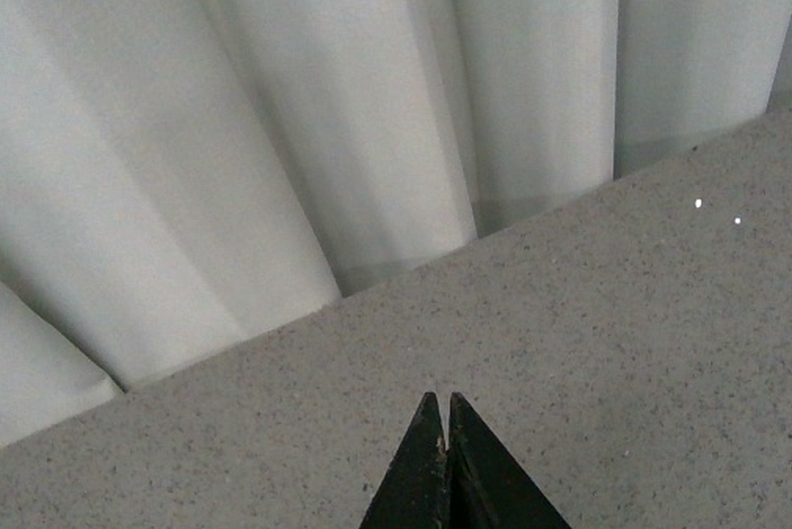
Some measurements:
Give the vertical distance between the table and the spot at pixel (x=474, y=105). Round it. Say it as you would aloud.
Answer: six centimetres
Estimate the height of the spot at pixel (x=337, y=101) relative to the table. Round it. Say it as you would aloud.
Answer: twelve centimetres
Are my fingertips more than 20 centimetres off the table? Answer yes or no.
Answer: yes
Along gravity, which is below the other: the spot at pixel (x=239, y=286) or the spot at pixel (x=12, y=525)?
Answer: the spot at pixel (x=12, y=525)
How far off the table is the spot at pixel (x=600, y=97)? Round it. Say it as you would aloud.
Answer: seven centimetres
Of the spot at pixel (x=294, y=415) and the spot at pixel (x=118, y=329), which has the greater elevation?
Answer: the spot at pixel (x=118, y=329)
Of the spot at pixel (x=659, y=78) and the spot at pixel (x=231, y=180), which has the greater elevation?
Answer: the spot at pixel (x=231, y=180)
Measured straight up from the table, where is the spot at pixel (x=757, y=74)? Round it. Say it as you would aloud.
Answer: four centimetres
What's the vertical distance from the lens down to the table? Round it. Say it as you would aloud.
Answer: thirty-three centimetres
